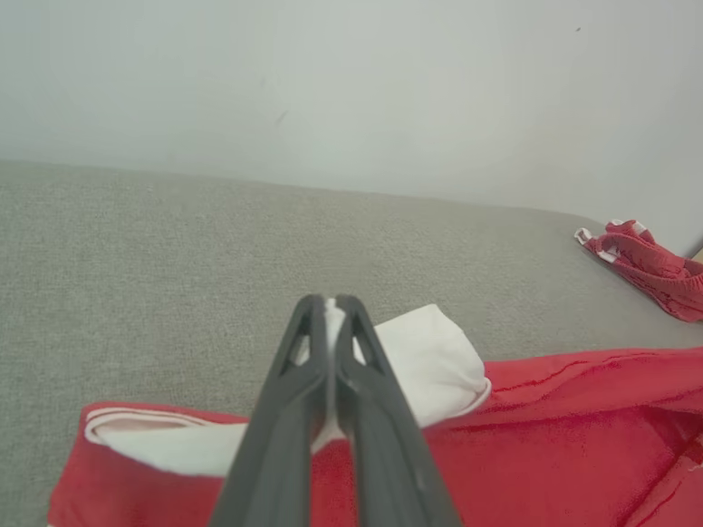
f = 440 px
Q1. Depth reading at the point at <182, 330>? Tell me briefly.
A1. The point at <182, 330> sits 217 mm from the camera.

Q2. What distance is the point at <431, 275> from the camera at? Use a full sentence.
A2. From where the picture was taken, the point at <431, 275> is about 348 mm away.

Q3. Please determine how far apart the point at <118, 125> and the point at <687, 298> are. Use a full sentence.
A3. The Euclidean distance from the point at <118, 125> to the point at <687, 298> measures 619 mm.

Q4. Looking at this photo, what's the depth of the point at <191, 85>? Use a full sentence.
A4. From the lens, the point at <191, 85> is about 473 mm away.

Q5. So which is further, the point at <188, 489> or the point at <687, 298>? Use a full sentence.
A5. From the camera's viewpoint, the farther of the point at <188, 489> and the point at <687, 298> is the point at <687, 298>.

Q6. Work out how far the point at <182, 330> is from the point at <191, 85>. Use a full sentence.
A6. In the real scene, the point at <182, 330> and the point at <191, 85> are separated by 353 mm, point to point.

